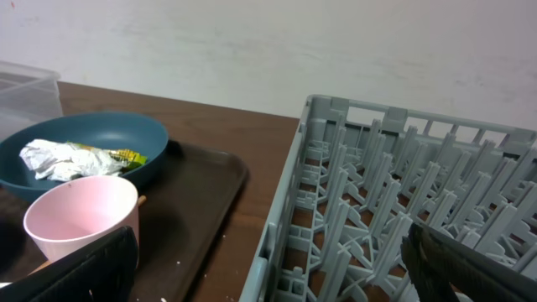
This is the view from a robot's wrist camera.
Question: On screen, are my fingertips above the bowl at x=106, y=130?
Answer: no

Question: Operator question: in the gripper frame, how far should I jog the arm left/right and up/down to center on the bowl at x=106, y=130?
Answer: left: 25.8 centimetres; down: 8.1 centimetres

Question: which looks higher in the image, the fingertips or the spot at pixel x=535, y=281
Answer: the fingertips

